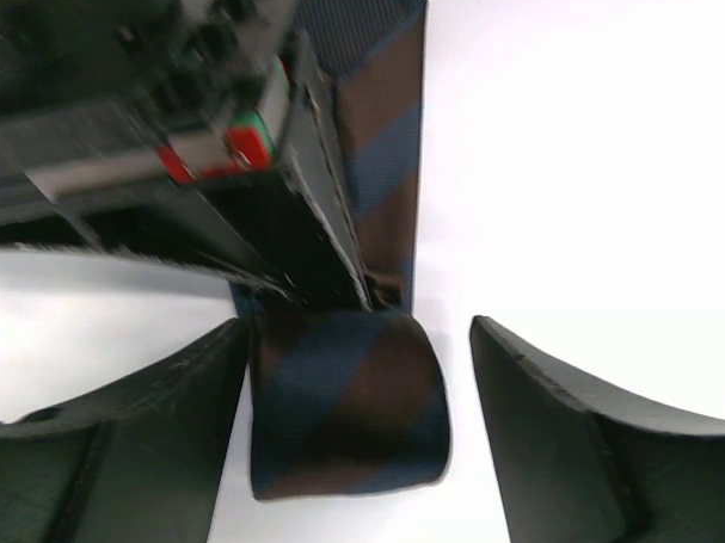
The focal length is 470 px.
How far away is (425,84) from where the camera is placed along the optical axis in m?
0.177

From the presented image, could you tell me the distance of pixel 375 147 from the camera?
0.155m

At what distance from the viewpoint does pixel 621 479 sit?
64 mm

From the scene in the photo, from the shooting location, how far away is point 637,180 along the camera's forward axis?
0.600ft

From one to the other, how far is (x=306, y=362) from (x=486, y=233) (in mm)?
86

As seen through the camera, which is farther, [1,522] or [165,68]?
[165,68]

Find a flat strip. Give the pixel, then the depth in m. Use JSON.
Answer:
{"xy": [389, 164], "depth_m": 0.157}

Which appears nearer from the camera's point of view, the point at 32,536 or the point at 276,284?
the point at 32,536

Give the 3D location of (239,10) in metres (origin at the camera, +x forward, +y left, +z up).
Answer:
(0.094, 0.025, 0.053)

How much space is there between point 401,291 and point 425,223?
2.9 centimetres

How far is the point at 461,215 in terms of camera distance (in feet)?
0.582

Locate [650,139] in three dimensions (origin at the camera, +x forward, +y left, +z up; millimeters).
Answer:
(184, -114, 53)

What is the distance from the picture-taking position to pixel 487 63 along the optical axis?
17.9 cm

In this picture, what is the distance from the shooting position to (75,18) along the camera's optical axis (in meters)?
0.082

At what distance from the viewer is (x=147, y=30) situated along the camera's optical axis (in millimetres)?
81

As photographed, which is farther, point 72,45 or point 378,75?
point 378,75

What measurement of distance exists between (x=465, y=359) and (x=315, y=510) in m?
0.079

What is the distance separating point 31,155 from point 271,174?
0.146 ft
